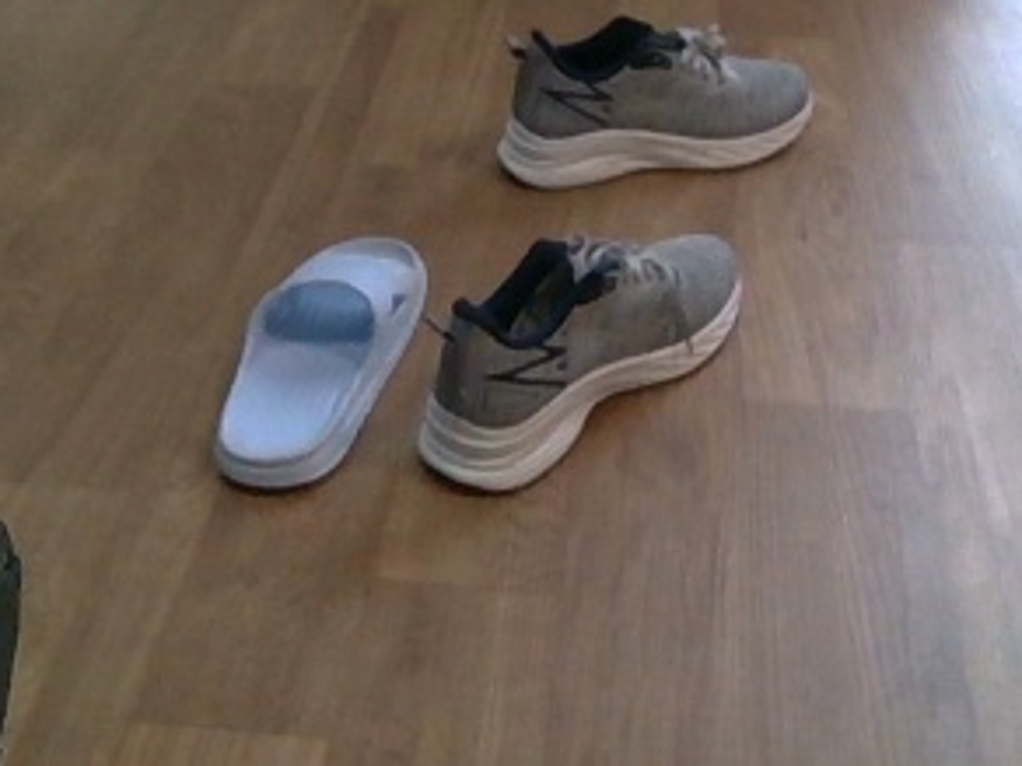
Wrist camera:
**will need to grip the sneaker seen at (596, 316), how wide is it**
10.1 cm

